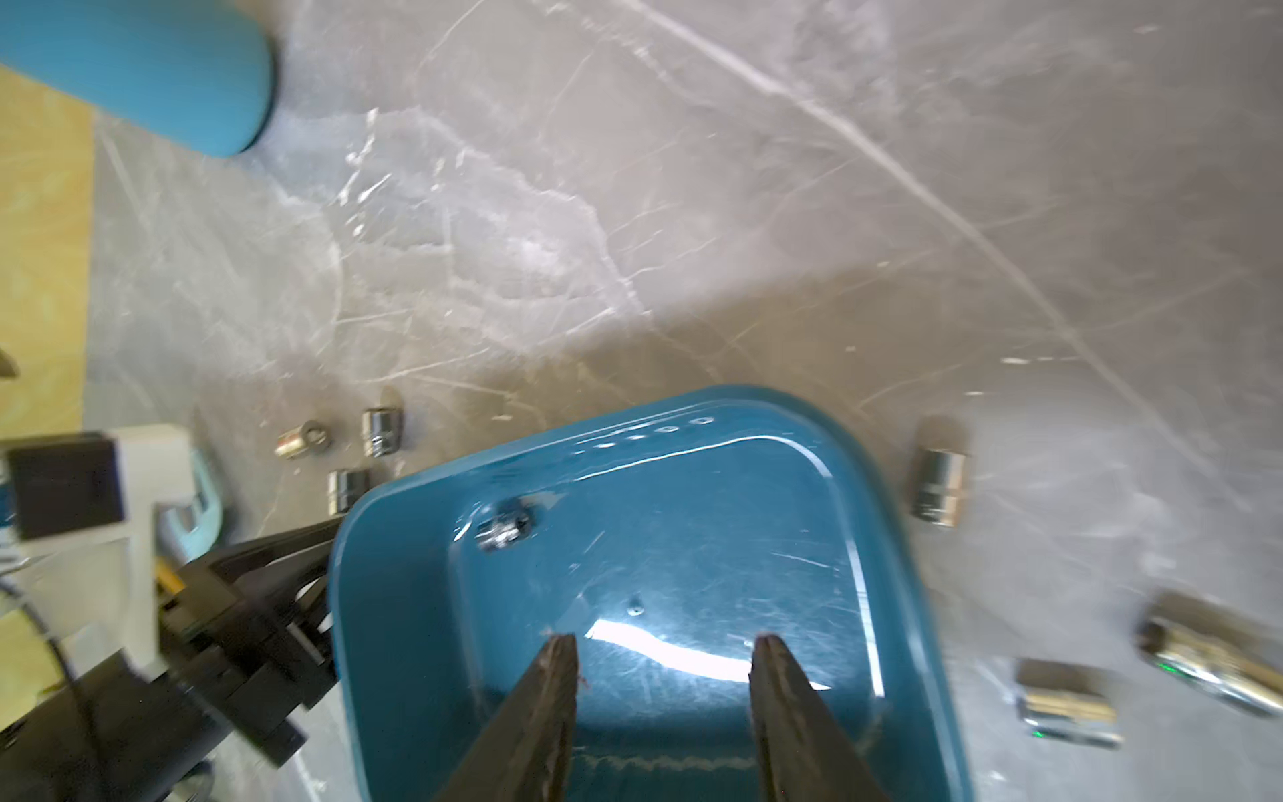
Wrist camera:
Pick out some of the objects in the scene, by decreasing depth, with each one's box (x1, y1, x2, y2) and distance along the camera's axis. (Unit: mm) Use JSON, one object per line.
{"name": "silver metal socket", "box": [474, 501, 535, 552], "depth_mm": 236}
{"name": "blue plastic bin", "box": [331, 387, 971, 802], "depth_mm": 218}
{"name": "silver metal socket", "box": [912, 449, 968, 527], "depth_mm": 167}
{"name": "silver metal socket", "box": [1019, 687, 1124, 749], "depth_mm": 163}

